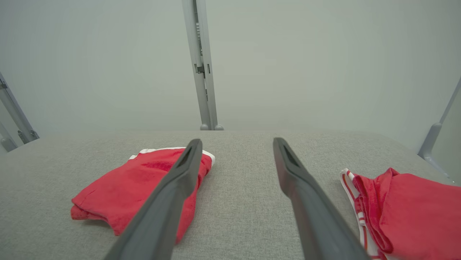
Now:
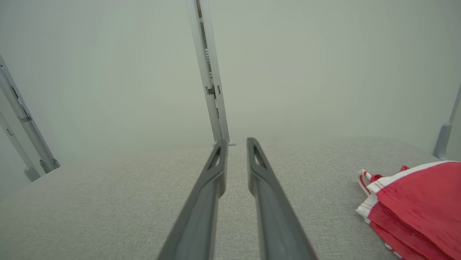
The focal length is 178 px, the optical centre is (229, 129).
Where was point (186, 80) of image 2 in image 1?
[174, 56]
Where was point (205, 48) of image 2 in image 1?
[196, 22]
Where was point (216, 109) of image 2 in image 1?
[205, 90]
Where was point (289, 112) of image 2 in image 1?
[281, 98]
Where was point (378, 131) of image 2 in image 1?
[368, 125]
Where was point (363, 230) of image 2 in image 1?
hidden
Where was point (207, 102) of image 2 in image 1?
[195, 80]
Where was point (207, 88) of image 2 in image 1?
[196, 66]
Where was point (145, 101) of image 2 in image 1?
[129, 75]
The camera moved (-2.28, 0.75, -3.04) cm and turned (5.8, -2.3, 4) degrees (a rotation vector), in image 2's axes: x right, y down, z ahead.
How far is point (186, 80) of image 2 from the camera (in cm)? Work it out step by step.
Same point in image 1: (174, 56)
Lens distortion: small
Without the rotation = (174, 56) rotated by (-5.8, 2.3, -4) degrees = (179, 81)
Disparity in x = 179 − 186 = -7 px, too small to triangulate
Estimated depth ≈ 77.1 cm
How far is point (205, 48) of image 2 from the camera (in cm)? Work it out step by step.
Same point in image 1: (196, 22)
Lens distortion: small
Without the rotation = (196, 22) rotated by (-5.8, 2.3, -4) degrees = (199, 48)
Disparity in x = 199 − 205 = -6 px, too small to triangulate
Estimated depth ≈ 71.8 cm
